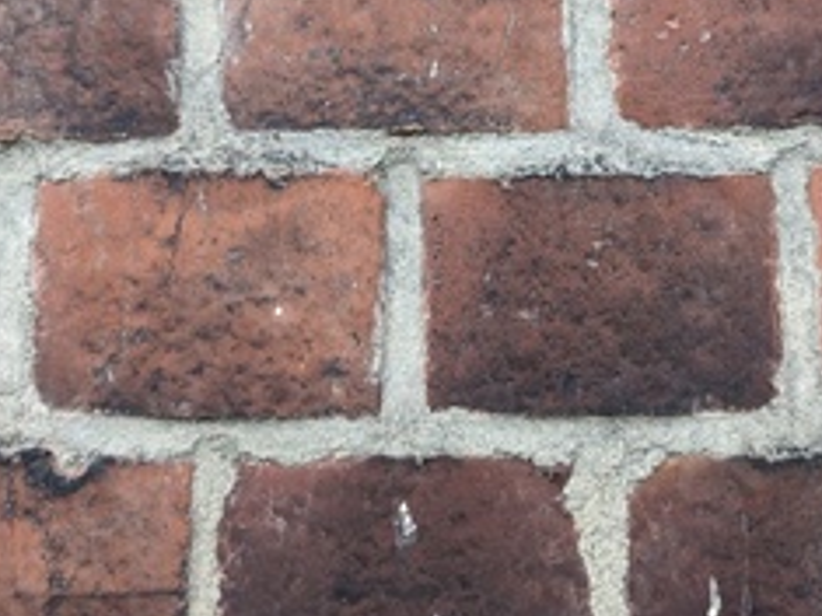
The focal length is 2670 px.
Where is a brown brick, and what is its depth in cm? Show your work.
Location: (404, 582)
Endpoints: (222, 568), (589, 600)
Apparent size = sqrt((589 - 222)^2 + (600 - 568)^2) = 368 px
Actual size: about 11.5 cm
Depth = focal length * actual size / apparent size = 2670 * 11.5 / 368 = 83.4 cm
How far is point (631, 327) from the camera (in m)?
0.841
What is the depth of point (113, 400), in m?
0.839
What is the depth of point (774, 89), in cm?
85.3
